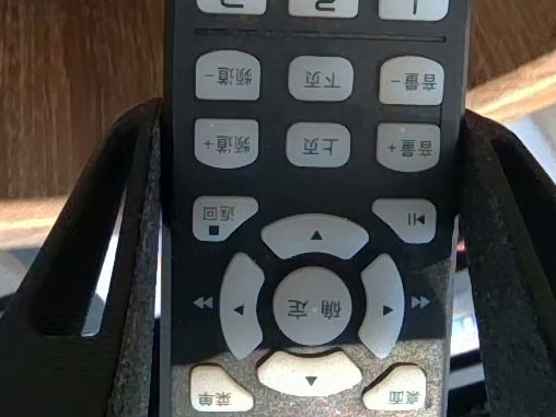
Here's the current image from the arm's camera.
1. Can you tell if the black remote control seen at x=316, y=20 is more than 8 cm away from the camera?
Yes
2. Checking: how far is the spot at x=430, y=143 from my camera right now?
11.2 cm
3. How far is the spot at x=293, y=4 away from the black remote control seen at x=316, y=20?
0.4 cm
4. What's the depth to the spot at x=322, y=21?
10.9 cm
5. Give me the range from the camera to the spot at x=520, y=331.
8.5 cm
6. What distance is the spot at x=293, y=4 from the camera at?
10.8 cm
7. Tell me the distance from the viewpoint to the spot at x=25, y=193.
18.6 cm
